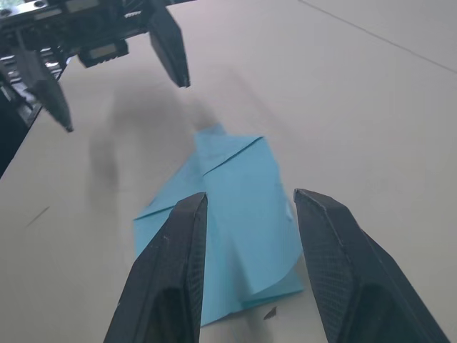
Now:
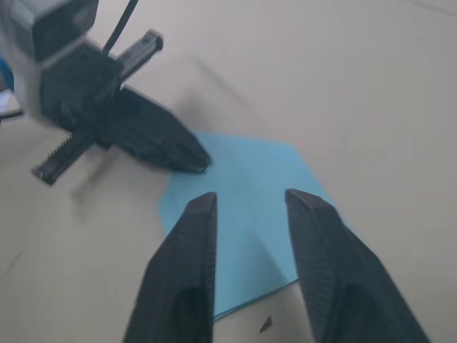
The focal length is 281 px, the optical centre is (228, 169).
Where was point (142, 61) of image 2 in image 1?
moved
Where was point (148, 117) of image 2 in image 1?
moved
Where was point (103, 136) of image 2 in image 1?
moved
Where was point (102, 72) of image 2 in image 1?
moved
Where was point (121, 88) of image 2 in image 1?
moved
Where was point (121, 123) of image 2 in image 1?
moved
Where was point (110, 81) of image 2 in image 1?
moved
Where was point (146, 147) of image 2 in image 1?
moved
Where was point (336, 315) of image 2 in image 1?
on the gripper
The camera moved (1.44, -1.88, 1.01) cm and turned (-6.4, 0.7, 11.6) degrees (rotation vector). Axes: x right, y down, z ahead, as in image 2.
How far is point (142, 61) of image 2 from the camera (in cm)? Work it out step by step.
In image 1: it moved, so can't triangulate
Depth ~ 19.0 cm
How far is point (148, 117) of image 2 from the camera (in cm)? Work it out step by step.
In image 1: it moved, so can't triangulate
Depth ~ 17.0 cm
